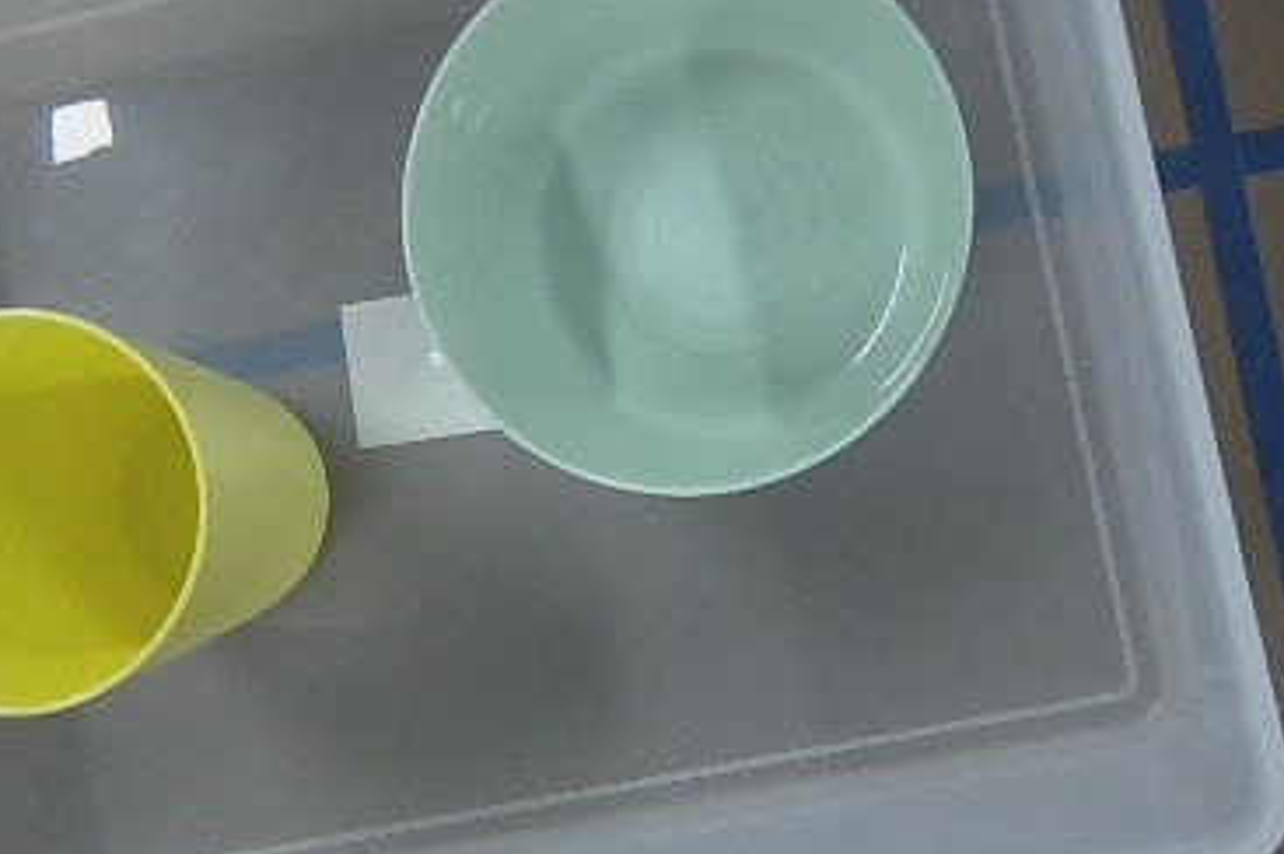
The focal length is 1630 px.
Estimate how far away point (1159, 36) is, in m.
0.375
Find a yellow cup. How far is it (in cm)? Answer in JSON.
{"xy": [57, 505], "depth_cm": 36.1}
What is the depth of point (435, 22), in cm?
39.2
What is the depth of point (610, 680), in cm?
37.9
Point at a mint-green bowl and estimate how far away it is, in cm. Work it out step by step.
Location: (687, 173)
Edges: (460, 374), (919, 35)
Size in pixels = √((919 − 460)² + (374 − 35)²) = 571 px
True size ≈ 12.1 cm
Depth = focal length × true size ÷ size in pixels = 1630 × 12.1 ÷ 571 = 34.5 cm
